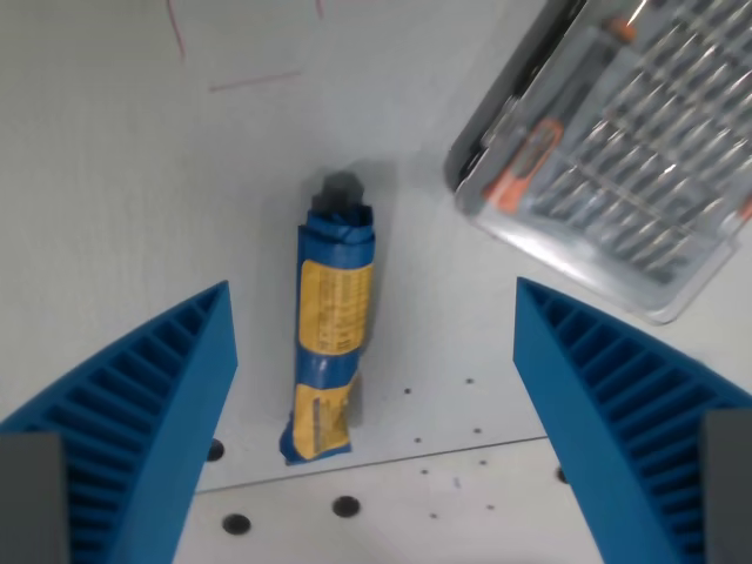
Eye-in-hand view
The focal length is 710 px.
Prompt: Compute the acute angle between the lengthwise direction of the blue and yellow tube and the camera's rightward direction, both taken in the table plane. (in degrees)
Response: about 84 degrees

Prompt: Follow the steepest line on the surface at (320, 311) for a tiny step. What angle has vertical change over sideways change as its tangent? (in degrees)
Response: about 20 degrees

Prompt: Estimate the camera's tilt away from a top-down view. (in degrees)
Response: about 27 degrees

